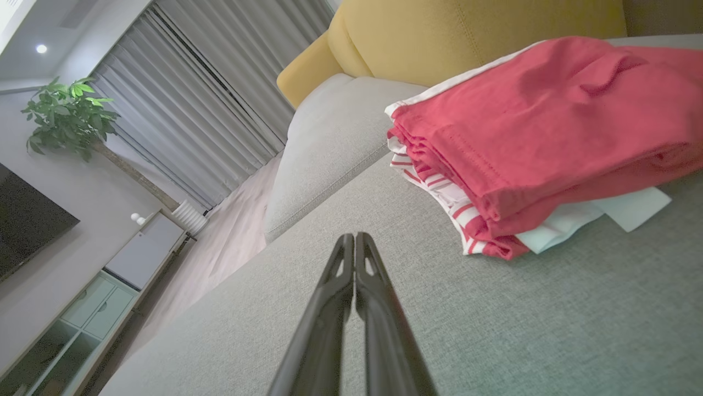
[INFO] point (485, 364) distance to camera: 141 mm.
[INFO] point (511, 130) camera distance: 158 mm.
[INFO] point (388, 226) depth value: 264 mm.
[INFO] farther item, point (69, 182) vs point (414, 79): Point (69, 182).
